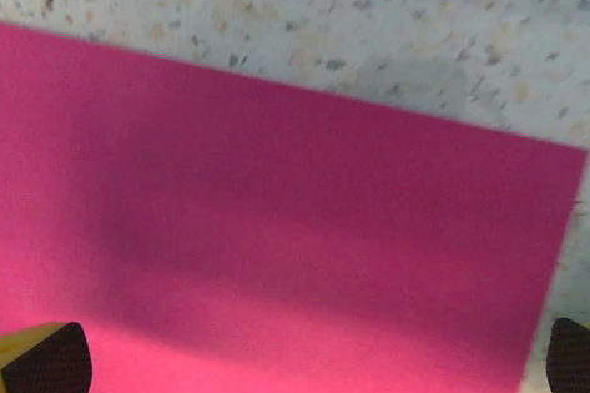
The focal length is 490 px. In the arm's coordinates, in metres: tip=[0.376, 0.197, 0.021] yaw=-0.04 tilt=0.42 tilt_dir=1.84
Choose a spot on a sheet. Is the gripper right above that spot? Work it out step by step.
Sheet: pixel (248, 273)
Where the gripper would land: (326, 324)
Offset right in the picture ≈ -0.016 m
Offset up in the picture ≈ 0.010 m
Picture right, in the arm's axes = (cos(yaw), sin(yaw)) = (cos(-0.04), sin(-0.04)) = (0.999, -0.040)
Picture up, in the arm's axes = (-sin(yaw), cos(yaw)) = (0.040, 0.999)
Move = offset right × picture right + offset up × picture up = -0.016 × (0.999, -0.040) + 0.010 × (0.040, 0.999) = (-0.016, 0.011) m
Target = tip + move = (0.376, 0.197) + (-0.016, 0.011) = (0.360, 0.208) m
Length of the move = √((-0.016)² + 0.011²) = 0.019 m
Lined up (within 0.02 m)? 0.019 < 0.02, so yes
